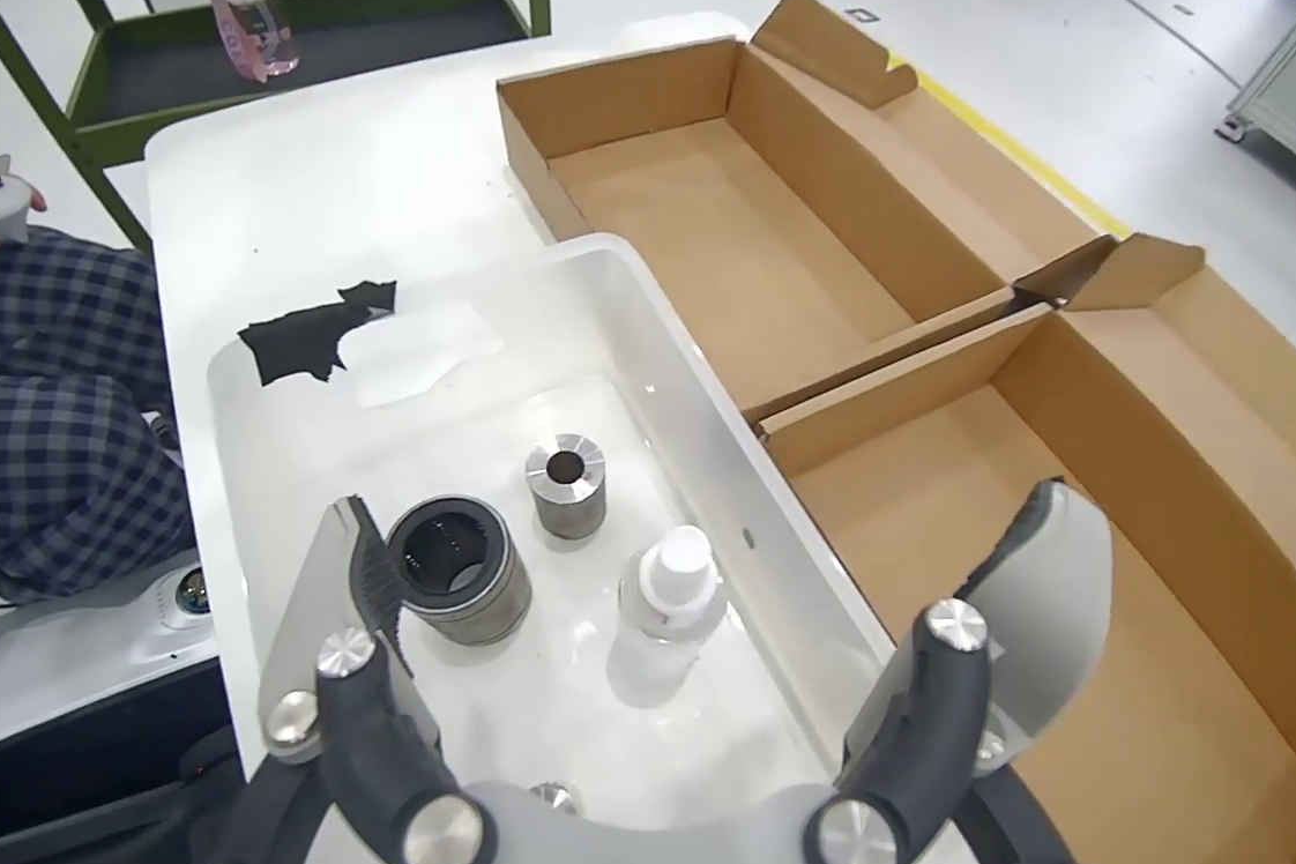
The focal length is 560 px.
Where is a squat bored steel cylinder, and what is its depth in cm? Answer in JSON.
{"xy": [567, 489], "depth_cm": 26.2}
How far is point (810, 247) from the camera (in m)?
0.423
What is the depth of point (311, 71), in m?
0.799
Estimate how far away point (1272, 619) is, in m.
0.266
